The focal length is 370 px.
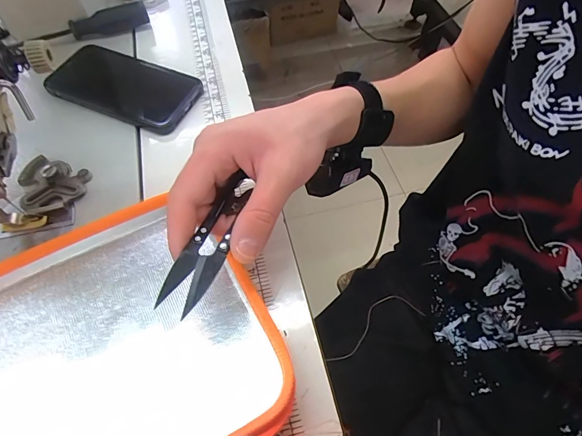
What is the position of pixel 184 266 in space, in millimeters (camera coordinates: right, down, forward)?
(-61, 28, 210)

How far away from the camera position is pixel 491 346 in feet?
1.213

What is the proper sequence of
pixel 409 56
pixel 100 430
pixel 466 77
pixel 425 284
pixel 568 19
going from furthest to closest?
pixel 409 56
pixel 425 284
pixel 466 77
pixel 100 430
pixel 568 19

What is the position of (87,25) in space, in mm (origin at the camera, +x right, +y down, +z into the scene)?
(-234, -221, 412)

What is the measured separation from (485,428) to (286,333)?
0.247 metres

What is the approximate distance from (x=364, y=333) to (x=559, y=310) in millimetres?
172

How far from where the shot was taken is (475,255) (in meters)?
0.367

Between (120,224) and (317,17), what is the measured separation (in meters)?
1.497

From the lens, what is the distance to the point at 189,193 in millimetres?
215

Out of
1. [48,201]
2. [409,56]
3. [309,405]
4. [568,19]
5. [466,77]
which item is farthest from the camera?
[409,56]

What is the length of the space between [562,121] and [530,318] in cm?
19.5

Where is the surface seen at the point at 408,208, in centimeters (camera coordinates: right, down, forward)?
(15.4, -1.3, 49.1)

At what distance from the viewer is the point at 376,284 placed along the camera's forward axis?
1.508ft

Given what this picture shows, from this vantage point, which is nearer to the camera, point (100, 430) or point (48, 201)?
point (100, 430)

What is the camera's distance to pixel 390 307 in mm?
417

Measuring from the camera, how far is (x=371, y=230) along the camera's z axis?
1049mm

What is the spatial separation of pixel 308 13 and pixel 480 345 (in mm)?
1453

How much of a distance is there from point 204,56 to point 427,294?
1.215 feet

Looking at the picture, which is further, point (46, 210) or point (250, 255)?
point (46, 210)

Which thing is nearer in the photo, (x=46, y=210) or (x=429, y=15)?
(x=46, y=210)

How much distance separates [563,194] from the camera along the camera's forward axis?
22.0 centimetres

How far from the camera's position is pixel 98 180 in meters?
0.324

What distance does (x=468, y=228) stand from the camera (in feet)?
1.187
